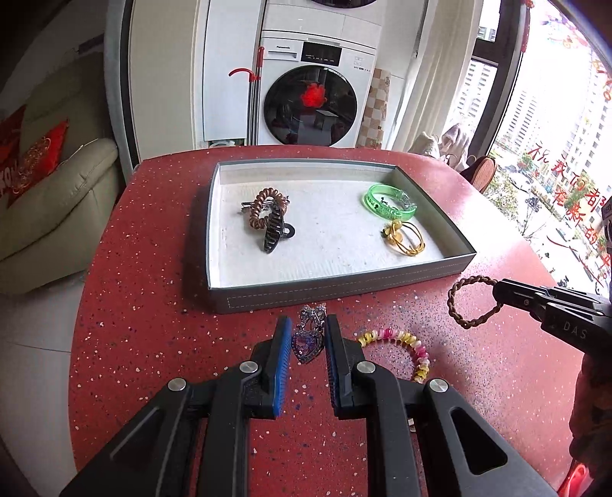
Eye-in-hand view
the depth at the spot at <445, 408>? Reply in plain English.
Around 0.05 m.
How much greater is the camera distance to the spot at <212, 119> than to the spot at <408, 335>? Reply in plain English.
My estimate is 0.79 m.
Find the depth of the spot at <397, 129>. Reply in plain English.
1.32 m, roughly.
Compare the spot at <334, 371> with the spot at <493, 189>: which one is closer to the camera? Reply in plain English.
The spot at <334, 371> is closer to the camera.
How far is the spot at <361, 268> from me, looking through this camera? Reply in plain English.
0.24 m or so.
How far is the spot at <408, 335> located from the spot at <397, 129>? Reply in plain English.
Roughly 1.56 m in a straight line.
What distance is there between the spot at <493, 189> and the spot at <361, 268>? Reply in plain English.
They're about 4.92 m apart.
